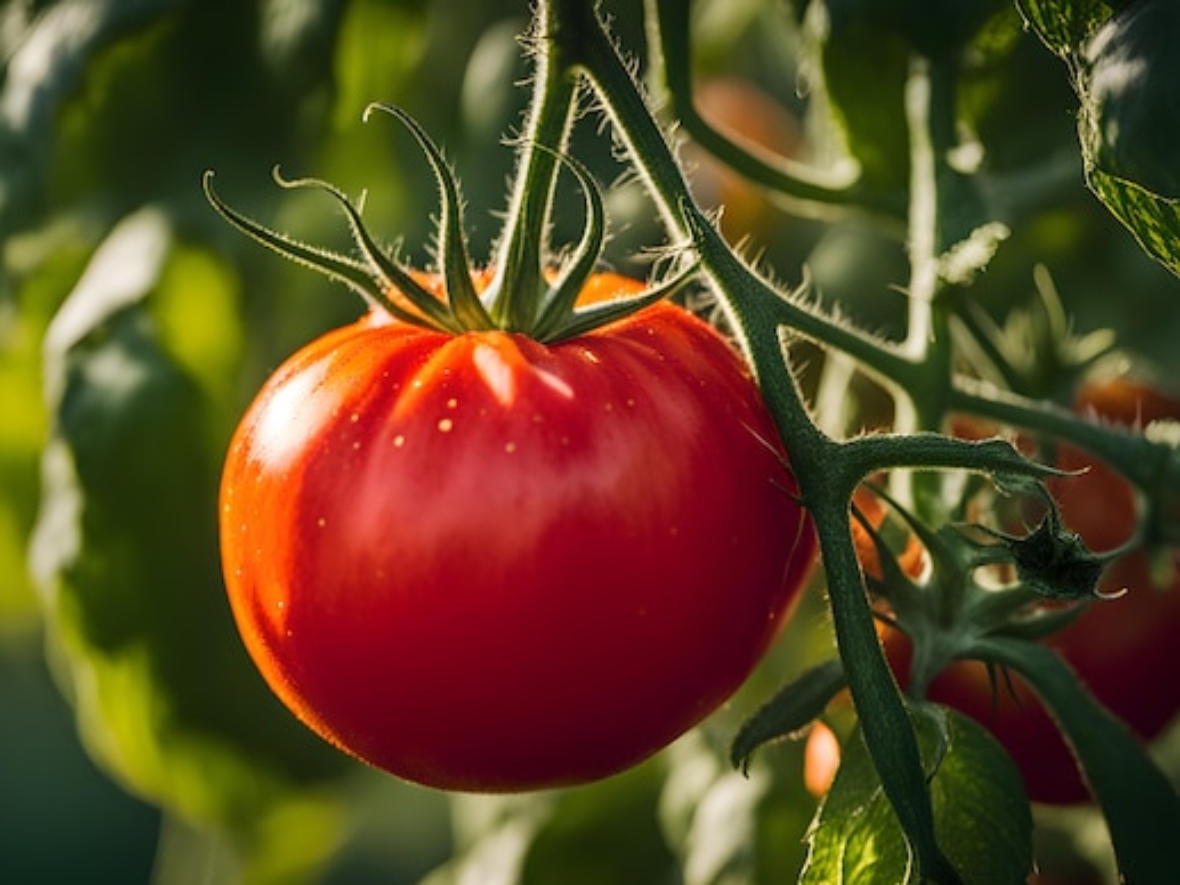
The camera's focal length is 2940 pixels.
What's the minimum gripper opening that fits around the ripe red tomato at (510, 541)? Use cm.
7.1 centimetres
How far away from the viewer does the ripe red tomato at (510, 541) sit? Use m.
0.350 metres
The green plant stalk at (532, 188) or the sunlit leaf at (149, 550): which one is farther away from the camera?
the sunlit leaf
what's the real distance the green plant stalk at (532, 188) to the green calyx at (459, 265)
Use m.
0.013 metres
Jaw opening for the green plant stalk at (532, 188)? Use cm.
0.5 centimetres
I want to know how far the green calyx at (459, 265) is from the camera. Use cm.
37.0 centimetres
